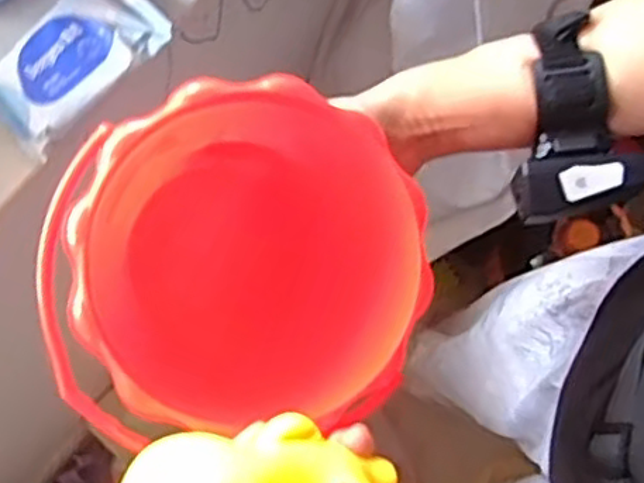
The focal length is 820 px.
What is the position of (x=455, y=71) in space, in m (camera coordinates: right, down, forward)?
(0.072, -0.091, 0.444)

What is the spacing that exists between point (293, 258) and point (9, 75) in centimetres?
24.2

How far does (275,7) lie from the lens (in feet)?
2.792

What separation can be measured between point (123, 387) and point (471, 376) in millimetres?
491

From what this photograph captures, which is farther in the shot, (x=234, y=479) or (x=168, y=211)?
(x=168, y=211)

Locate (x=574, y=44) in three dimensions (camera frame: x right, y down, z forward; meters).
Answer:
(0.131, -0.102, 0.431)

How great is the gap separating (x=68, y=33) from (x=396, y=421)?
0.789 meters

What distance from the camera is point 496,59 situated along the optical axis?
17.45 inches

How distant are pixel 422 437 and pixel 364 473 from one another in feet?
2.817

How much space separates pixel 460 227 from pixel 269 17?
304mm

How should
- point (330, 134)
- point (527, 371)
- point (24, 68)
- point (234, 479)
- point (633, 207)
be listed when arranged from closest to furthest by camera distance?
1. point (234, 479)
2. point (330, 134)
3. point (24, 68)
4. point (527, 371)
5. point (633, 207)

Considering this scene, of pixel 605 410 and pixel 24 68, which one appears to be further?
pixel 24 68

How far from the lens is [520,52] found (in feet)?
1.444

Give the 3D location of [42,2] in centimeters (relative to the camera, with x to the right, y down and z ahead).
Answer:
(-20.3, -17.4, 59.0)

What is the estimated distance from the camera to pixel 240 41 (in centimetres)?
86.2

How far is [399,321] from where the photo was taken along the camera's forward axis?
36.9 centimetres

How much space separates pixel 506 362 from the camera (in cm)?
69.3

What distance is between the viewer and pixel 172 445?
31.5cm

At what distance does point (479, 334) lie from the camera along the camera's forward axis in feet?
2.430

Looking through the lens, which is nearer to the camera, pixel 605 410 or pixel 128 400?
pixel 128 400

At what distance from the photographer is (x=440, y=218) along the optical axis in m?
0.902

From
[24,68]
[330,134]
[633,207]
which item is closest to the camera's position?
[330,134]

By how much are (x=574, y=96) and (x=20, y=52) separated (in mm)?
354
